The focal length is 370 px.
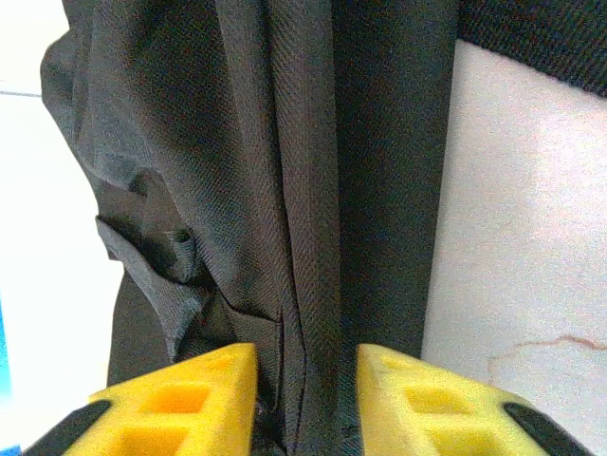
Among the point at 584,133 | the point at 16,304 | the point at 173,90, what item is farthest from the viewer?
the point at 16,304

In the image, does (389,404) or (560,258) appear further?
(560,258)

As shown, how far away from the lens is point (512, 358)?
115 mm

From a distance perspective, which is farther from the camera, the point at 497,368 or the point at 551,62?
the point at 497,368

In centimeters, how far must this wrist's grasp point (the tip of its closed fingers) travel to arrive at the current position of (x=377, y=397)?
2.7

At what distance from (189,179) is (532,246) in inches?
4.19

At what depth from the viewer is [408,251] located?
0.123 metres

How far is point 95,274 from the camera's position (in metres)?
0.647

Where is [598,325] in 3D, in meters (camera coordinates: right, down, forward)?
(0.078, 0.026, 0.097)

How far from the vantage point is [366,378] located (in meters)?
0.079

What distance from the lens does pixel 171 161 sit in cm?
12.0

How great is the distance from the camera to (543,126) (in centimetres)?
10.2

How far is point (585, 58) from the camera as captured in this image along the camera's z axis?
0.294 ft

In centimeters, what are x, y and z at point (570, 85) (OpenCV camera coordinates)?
(6.9, -3.6, 9.4)

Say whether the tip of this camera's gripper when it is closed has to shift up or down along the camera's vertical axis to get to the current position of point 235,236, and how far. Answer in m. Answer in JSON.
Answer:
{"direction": "up", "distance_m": 0.031}

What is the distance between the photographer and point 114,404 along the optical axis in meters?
0.063

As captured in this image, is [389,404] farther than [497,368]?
No

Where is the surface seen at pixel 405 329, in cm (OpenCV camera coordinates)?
(3.6, 3.5, 13.0)

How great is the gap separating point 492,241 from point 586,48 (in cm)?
5.5

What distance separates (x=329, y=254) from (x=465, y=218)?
0.057 m

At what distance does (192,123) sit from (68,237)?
622mm

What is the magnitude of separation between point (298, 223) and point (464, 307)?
0.072 metres

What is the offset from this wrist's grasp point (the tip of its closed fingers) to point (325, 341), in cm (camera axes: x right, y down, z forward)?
(0.5, -0.5, 0.1)

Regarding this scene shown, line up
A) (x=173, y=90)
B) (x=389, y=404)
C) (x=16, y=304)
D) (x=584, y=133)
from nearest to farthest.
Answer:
(x=389, y=404) < (x=584, y=133) < (x=173, y=90) < (x=16, y=304)

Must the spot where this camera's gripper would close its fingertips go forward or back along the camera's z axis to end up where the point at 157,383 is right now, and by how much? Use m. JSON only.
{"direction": "back", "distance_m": 0.023}

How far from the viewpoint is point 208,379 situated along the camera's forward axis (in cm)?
7.2
